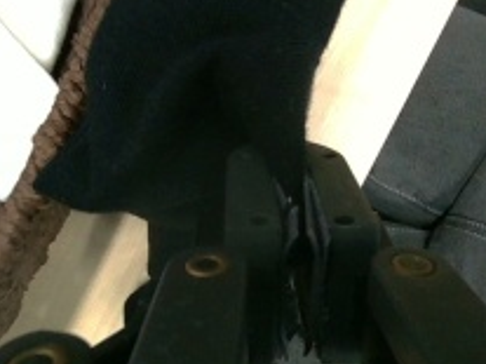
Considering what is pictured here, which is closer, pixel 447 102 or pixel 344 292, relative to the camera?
pixel 344 292

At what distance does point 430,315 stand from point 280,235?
0.03m

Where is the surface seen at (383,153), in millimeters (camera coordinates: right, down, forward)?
(111, -23, 404)

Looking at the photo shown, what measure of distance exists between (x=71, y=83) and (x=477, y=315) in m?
0.10

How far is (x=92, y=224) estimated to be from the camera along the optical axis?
248 millimetres

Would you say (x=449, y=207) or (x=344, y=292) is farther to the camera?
(x=449, y=207)

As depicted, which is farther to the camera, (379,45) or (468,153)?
(468,153)

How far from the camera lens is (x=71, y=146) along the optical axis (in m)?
0.13

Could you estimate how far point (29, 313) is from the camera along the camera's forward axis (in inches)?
9.73

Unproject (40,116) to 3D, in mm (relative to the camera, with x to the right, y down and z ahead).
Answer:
(-83, -27, 205)

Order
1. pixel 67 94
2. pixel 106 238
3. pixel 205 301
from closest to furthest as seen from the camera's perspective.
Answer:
pixel 205 301 → pixel 67 94 → pixel 106 238

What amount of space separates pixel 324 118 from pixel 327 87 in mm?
16

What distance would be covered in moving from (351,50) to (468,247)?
0.21 meters

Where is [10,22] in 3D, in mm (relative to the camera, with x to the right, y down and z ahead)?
(-96, -66, 205)

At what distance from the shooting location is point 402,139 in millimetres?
395

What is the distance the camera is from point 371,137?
27.3cm

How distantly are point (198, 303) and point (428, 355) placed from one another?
0.03m

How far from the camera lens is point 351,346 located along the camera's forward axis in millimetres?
86

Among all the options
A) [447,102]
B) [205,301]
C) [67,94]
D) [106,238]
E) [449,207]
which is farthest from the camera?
[449,207]

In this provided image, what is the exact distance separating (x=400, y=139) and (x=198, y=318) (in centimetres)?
36.0

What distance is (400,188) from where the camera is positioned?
0.42 meters

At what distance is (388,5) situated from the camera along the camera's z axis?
26.2 centimetres

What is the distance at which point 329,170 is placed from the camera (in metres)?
0.10
